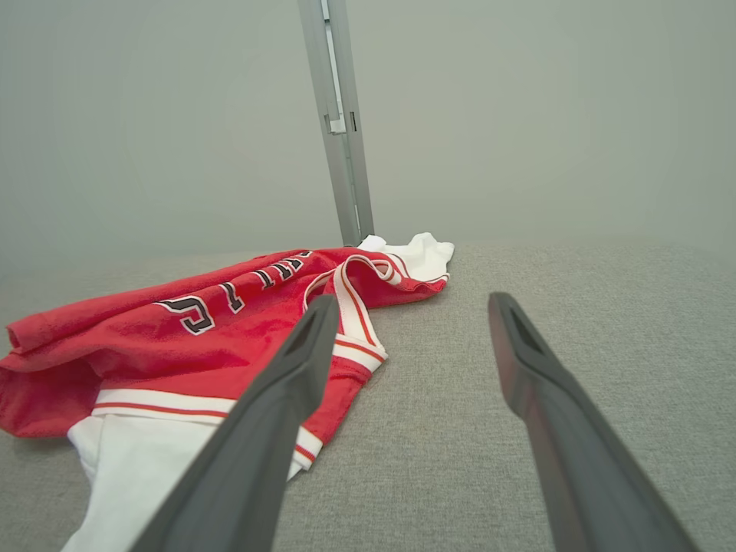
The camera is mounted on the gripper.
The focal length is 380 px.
Input: Give me the range from the camera to the spot at pixel (399, 389). Give it in millimeters.
Output: 263 millimeters
Input: If I'm looking through this camera, how far away is the spot at pixel (62, 349)? Give it in millimeters.
Output: 250 millimeters
Input: Estimate the distance between the camera and the spot at pixel (32, 361). Give it in millimeters.
Output: 248 millimeters
Input: Estimate how far from the lens the spot at pixel (437, 93) is. Give it in millimeters.
Output: 673 millimeters
Input: The spot at pixel (514, 429) closer than 350 millimeters to the lens? (Y/N)
Output: Y
Input: is the camera less than 200 millimeters away from the spot at pixel (600, 284)
(Y/N)
Output: N
Input: What's the range from the camera to the spot at pixel (516, 103)? Give it in millimeters.
Output: 656 millimeters
